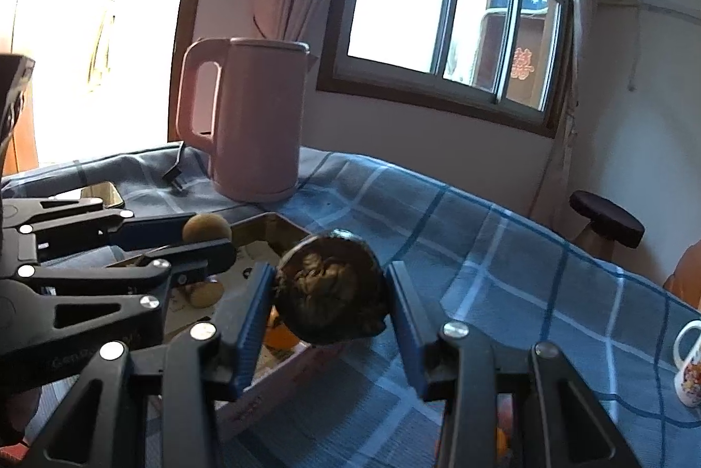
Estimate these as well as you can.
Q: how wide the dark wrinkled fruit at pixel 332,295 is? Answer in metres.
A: 0.039
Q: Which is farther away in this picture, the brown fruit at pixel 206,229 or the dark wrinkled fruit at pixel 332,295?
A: brown fruit
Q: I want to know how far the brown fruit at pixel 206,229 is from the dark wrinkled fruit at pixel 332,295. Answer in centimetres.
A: 9.1
